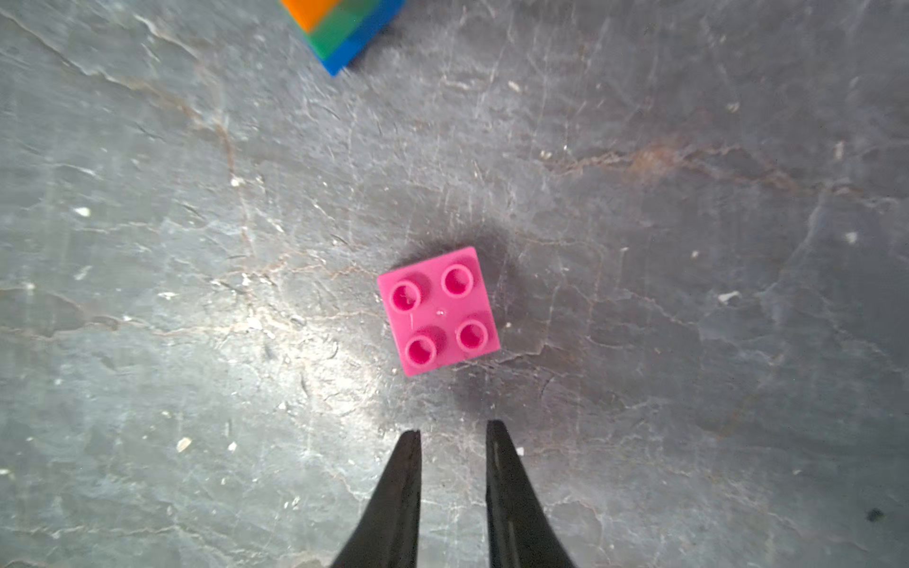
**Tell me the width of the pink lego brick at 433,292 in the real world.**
Roughly 3.1 cm.

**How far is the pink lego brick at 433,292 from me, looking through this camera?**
Roughly 9.8 cm.

